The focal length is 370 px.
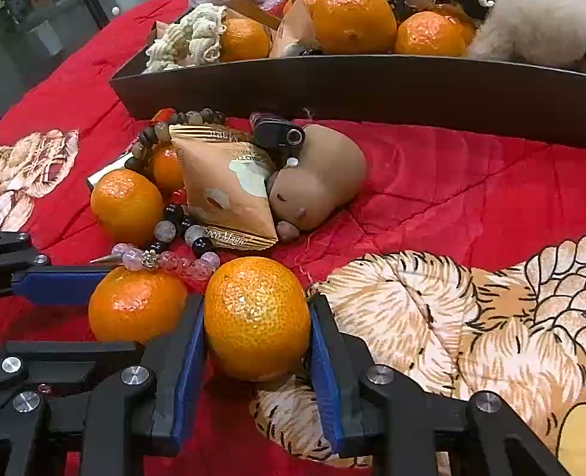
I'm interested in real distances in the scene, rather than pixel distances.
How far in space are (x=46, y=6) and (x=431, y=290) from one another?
191.8cm

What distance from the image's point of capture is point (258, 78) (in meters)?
0.185

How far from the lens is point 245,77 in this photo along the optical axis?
18.7 cm

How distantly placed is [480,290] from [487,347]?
0.83 inches

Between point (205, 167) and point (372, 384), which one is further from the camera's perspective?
point (205, 167)

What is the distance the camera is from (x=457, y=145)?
159 mm

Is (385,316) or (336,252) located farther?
(336,252)

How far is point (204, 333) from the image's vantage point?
105mm

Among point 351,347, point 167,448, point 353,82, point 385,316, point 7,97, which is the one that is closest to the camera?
point 167,448

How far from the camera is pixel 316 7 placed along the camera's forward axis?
6.04 inches

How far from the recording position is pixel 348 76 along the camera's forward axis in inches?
6.47

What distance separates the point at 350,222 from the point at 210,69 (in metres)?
0.119

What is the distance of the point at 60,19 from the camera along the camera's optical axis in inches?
49.87

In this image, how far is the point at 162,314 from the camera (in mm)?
122

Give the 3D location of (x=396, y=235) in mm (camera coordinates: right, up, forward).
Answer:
(41, 1, 142)

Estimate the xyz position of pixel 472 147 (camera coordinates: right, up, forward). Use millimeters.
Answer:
(86, 41, 156)

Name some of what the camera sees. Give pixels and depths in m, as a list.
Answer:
- brown toy [319, 177]: 0.140 m
- tray [366, 87]: 0.166 m

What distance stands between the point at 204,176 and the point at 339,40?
0.291ft
